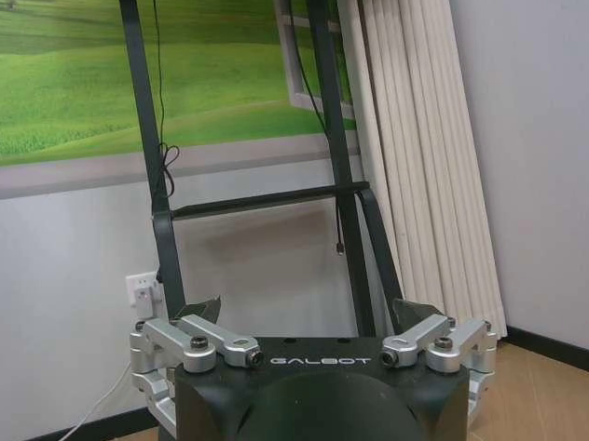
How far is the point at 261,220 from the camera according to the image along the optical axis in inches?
43.98

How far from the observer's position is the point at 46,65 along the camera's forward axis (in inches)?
37.62

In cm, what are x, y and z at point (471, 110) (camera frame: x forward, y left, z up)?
(119.8, -58.0, 36.3)

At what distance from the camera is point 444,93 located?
1.143 meters

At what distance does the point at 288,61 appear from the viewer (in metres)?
1.148

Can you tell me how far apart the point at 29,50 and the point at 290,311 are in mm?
1021

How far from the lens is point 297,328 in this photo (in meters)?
1.145

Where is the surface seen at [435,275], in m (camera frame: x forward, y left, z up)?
(1.123, -0.435, -0.171)

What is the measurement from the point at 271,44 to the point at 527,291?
1.104m

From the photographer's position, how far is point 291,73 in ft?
3.771

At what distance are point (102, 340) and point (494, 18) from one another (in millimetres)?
1448

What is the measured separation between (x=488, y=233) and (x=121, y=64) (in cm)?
122.2

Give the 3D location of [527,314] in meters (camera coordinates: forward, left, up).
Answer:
(1.136, -0.727, -0.296)

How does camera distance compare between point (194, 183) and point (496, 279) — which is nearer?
point (194, 183)

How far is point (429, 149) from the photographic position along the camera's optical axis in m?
1.127

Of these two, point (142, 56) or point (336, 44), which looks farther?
point (336, 44)

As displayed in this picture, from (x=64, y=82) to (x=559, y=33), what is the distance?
50.72 inches

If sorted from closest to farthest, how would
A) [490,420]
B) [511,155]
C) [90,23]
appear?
[490,420]
[90,23]
[511,155]

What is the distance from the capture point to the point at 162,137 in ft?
3.405

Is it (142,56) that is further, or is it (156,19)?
(156,19)

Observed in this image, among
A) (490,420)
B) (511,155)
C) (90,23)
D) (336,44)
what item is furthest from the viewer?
(336,44)

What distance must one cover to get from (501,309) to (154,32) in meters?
1.367

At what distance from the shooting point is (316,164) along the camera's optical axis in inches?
46.07
